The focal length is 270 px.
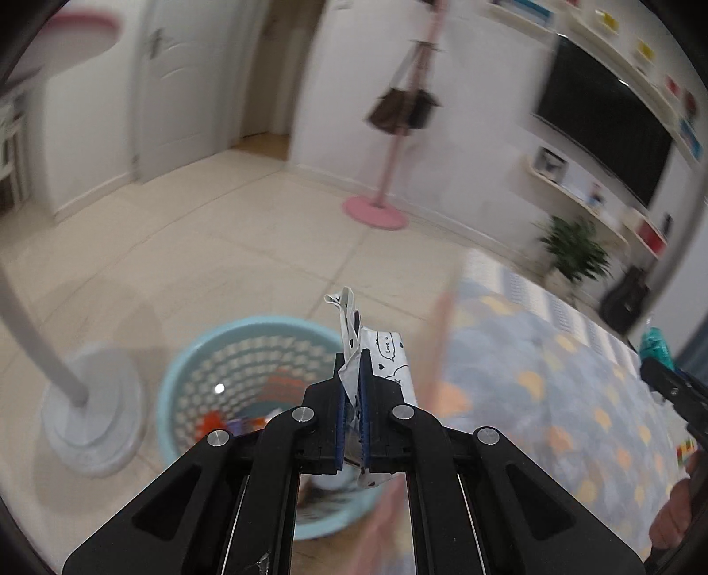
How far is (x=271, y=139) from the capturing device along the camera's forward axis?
2408 millimetres

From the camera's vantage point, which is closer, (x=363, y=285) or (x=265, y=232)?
(x=363, y=285)

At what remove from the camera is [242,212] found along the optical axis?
3.895 ft

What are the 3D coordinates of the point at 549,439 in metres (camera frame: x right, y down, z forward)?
(0.225, 0.169, 0.220)

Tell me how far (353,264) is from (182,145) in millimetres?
1539

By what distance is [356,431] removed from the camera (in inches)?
3.76

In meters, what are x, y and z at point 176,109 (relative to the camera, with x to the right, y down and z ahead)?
(-1.151, -1.186, 1.180)

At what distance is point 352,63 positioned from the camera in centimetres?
117.8

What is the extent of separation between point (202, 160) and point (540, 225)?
2.407m

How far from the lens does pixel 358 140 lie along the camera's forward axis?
147.9cm

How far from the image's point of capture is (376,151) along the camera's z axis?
1488mm

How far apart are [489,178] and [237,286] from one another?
1443 mm

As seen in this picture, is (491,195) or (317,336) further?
(491,195)

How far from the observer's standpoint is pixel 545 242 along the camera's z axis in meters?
1.314

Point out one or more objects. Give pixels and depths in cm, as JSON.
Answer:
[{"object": "light blue perforated basket", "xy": [186, 376], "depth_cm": 26.8}, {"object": "white wrapper", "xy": [354, 350], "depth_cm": 11.9}, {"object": "tiled floor", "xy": [199, 248], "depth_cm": 91.8}]

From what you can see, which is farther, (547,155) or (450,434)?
(547,155)

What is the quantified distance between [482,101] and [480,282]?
1341mm

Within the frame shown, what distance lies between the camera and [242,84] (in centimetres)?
166.1
